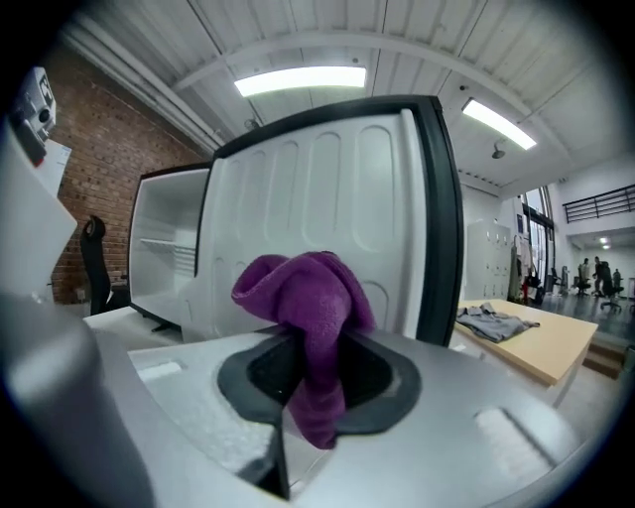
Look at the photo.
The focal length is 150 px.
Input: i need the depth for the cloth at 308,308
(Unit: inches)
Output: 3.6 inches
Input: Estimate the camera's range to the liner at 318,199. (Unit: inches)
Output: 6.6 inches
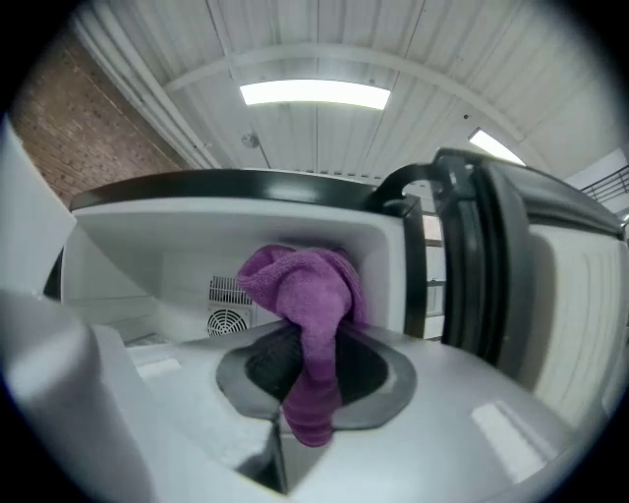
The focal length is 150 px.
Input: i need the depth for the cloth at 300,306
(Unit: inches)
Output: 3.7 inches
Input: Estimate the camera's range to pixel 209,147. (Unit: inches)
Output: 54.2 inches
